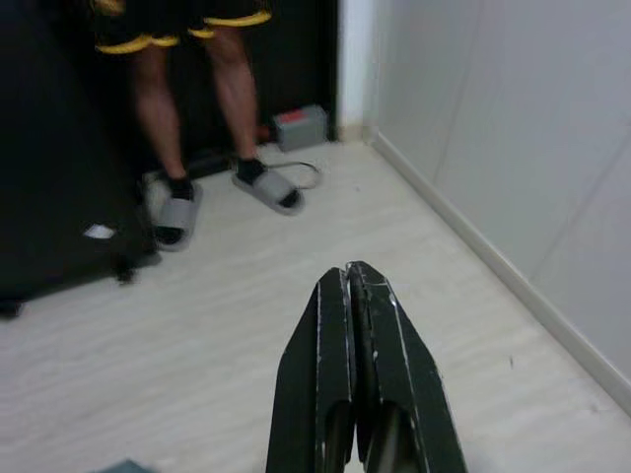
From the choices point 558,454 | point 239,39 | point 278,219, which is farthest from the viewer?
point 278,219

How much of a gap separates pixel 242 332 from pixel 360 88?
877mm

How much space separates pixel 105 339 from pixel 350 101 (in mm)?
1014

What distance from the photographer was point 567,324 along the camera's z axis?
2.857ft

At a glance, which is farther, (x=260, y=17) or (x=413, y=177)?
(x=413, y=177)

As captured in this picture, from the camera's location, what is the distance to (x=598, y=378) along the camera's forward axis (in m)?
0.84

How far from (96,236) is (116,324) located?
22.2cm

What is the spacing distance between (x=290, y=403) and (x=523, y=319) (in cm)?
102.1

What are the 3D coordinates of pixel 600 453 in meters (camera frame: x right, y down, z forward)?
(0.529, 0.412, 0.766)

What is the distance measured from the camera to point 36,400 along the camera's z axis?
2.833 feet

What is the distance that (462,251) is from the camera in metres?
1.10

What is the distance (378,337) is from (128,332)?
3.350 feet

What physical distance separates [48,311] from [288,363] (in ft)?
3.82

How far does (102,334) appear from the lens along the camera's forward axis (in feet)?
3.14

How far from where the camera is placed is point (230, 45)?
3.120ft

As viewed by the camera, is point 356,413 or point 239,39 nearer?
point 356,413

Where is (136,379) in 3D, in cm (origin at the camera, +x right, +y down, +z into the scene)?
(-40.1, 31.5, 88.3)

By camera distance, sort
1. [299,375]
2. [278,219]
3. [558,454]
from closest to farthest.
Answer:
[299,375] < [558,454] < [278,219]

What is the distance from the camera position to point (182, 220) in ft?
3.74

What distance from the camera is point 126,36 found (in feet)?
2.66

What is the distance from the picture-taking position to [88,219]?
889 millimetres

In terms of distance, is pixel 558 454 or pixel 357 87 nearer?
pixel 558 454

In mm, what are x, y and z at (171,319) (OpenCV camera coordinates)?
(-360, 204, 980)
